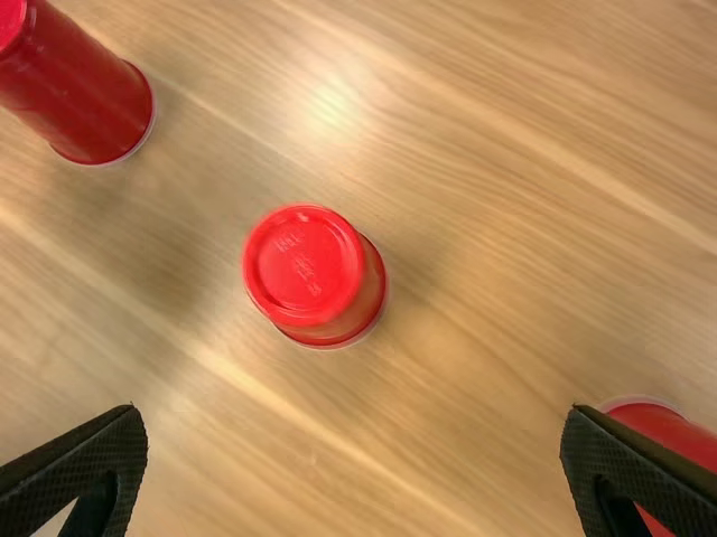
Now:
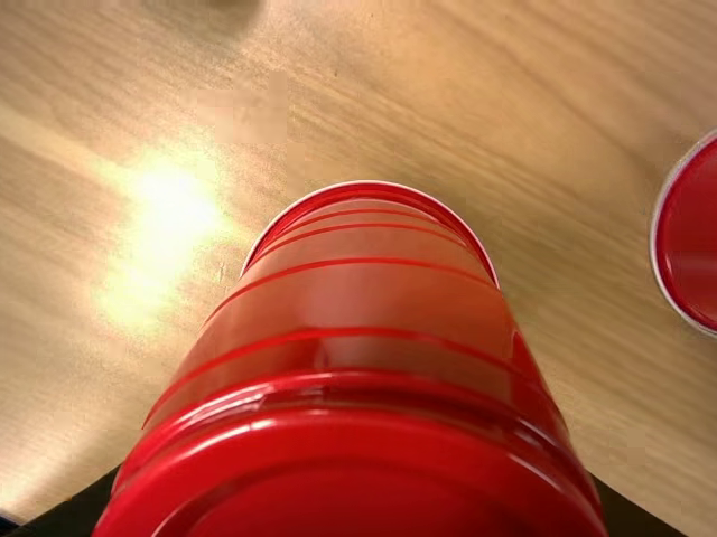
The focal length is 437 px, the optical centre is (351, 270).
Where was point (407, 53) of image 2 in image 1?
[435, 343]
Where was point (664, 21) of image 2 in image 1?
[574, 344]
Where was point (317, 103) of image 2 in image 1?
[383, 364]
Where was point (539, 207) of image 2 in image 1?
[506, 439]
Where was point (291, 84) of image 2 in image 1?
[369, 352]
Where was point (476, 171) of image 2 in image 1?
[470, 414]
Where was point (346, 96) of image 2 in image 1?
[399, 363]
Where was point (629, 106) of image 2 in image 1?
[557, 387]
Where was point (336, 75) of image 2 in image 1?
[395, 351]
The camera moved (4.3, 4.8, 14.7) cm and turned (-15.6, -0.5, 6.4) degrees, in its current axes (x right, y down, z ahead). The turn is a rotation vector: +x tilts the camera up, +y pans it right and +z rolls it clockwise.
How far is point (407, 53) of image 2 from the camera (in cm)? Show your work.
Same point in image 1: (435, 343)
Lens distortion: small
With the camera's turn undone = (435, 343) rotated by (15.6, 0.5, -6.4) degrees = (439, 213)
Parallax in y = 213 - 53 = 160 px
Pixels from centre = 213 - 270 = -57 px
Depth = (focal length * move down - pixels from centre * move ahead) / parallax = (437 * 4.8 - (-57) * 14.7) / 160 = (2097.6 - (-837.9)) / 160 = 2935.5 / 160 = 18.3 cm
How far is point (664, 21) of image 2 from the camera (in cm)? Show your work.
Same point in image 1: (574, 344)
Lens distortion: small
With the camera's turn undone = (574, 344) rotated by (15.6, 0.5, -6.4) degrees = (579, 199)
Parallax in y = 199 - 21 = 178 px
Pixels from centre = 199 - 270 = -71 px
Depth = (focal length * move down - pixels from centre * move ahead) / parallax = (437 * 4.8 - (-71) * 14.7) / 178 = (2097.6 - (-1043.7)) / 178 = 3141.3 / 178 = 17.6 cm
